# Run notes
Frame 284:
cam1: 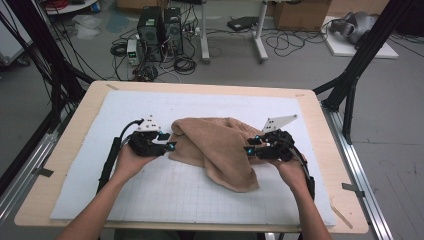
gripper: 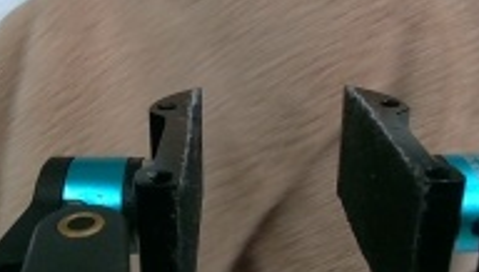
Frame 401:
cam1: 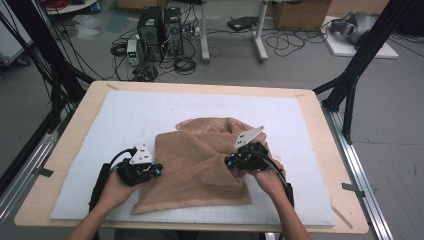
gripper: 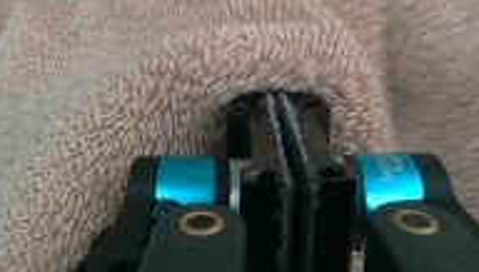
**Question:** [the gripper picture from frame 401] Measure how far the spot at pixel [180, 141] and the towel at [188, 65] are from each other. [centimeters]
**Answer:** around 1.5 cm

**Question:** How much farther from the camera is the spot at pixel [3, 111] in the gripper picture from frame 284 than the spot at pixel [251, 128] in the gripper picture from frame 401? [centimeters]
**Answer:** 11.0 cm

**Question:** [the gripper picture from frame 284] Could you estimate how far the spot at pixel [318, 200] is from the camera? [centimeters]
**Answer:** around 18.8 cm

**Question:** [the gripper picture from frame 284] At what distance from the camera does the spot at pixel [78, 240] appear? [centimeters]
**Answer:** around 6.8 cm

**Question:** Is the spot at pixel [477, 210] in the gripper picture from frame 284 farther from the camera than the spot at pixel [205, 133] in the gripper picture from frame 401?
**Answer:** no

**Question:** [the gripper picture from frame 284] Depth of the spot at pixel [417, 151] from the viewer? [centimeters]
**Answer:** around 8.7 cm

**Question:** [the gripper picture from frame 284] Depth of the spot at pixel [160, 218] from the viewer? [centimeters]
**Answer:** around 7.8 cm

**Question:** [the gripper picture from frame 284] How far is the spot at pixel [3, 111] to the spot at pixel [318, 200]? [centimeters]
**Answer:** around 12.4 cm

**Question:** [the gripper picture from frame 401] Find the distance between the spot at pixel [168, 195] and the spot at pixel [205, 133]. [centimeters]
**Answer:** around 3.2 cm

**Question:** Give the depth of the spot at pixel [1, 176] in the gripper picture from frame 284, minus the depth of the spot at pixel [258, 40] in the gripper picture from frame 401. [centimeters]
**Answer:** 8.1 cm

